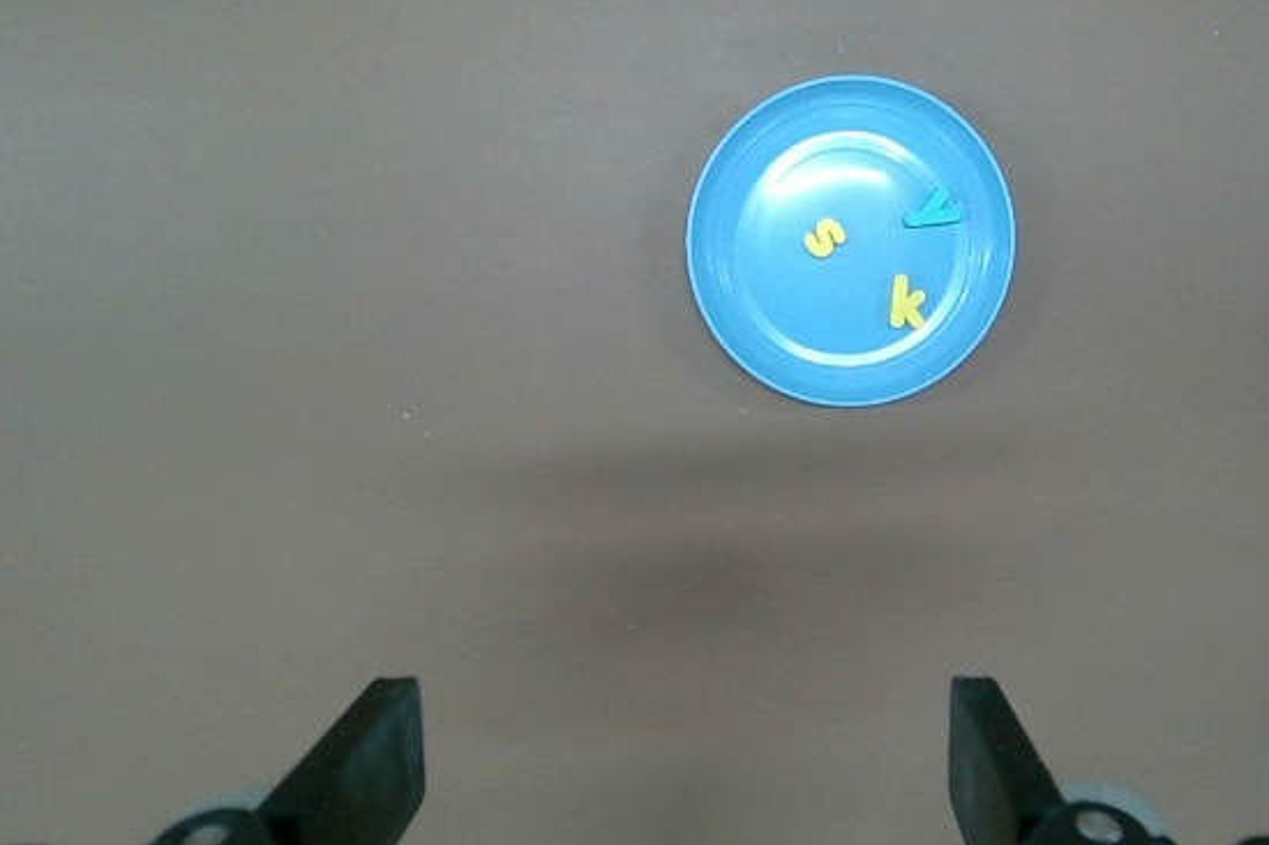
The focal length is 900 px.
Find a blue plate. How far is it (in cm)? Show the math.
Location: (762, 292)
Endpoints: (686, 242), (1016, 242)
Span in the image = 1016 - 686 = 330 px
True span ≈ 19.9 cm
Distance from the camera = focal length × true span / span in the image = 900 × 19.9 / 330 = 54.3 cm
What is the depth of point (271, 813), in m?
0.11
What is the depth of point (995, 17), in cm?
54.4
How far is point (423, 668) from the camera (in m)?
0.59
